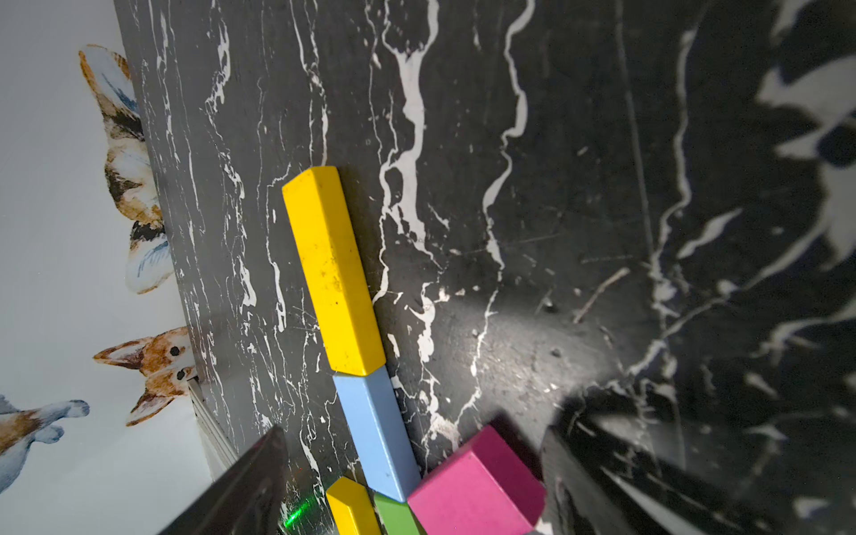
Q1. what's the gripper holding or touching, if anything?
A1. It doesn't look like it's clamped on anything, but a magenta block and a few other coloured blocks are between its fingers.

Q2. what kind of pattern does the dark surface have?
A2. white marble-like veins

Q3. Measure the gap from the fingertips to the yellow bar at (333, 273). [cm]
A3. approximately 7.1 cm

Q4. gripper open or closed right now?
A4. open

